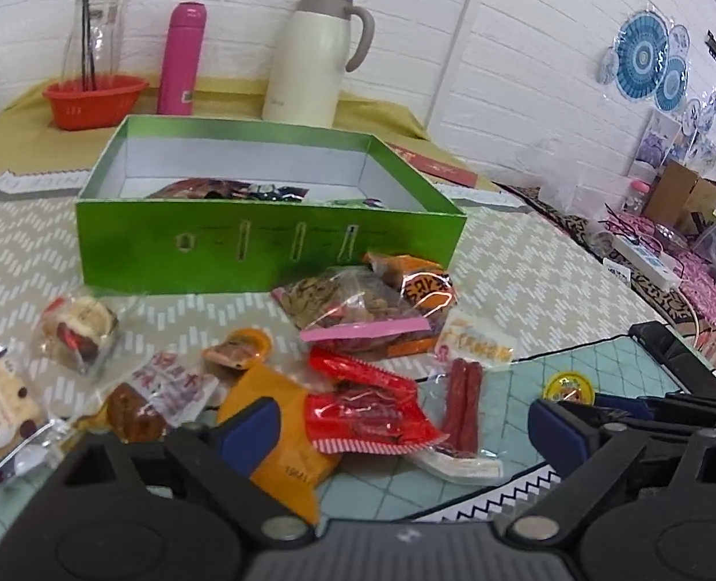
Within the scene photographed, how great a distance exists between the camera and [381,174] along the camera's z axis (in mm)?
452

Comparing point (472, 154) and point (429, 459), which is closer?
point (429, 459)

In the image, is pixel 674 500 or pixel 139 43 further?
pixel 139 43

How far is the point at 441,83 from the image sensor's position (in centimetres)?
86.2

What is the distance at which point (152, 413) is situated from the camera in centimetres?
17.0

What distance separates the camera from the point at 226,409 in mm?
181

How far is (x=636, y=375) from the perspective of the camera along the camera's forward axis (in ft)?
1.038

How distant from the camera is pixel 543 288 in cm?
40.7

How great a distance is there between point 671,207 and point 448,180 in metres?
1.161

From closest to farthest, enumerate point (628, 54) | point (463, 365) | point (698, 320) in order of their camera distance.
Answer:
point (463, 365) → point (698, 320) → point (628, 54)

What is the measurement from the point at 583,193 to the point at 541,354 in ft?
2.884

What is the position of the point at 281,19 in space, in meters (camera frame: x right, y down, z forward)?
(-0.158, -0.499, 0.674)

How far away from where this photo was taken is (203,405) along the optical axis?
19.2 cm

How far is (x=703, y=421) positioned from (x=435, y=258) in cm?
23.3

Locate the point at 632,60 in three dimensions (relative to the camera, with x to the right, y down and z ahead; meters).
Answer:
(0.815, -0.723, 0.976)

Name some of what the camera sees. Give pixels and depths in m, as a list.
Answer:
- green box (261, 256): 0.280 m

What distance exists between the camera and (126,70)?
0.620m

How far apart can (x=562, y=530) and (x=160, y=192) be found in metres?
0.406
